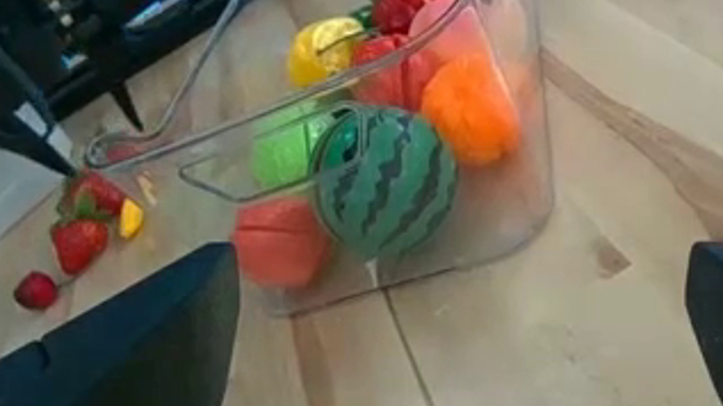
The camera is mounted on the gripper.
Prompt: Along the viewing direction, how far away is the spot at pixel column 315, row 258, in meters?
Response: 0.327

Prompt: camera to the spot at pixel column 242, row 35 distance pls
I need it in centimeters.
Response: 65.3

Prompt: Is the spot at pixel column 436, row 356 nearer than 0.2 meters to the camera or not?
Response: no

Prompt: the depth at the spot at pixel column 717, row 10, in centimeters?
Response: 34.0

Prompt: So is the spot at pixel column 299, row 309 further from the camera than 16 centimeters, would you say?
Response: yes

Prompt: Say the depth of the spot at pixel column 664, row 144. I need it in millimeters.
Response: 296

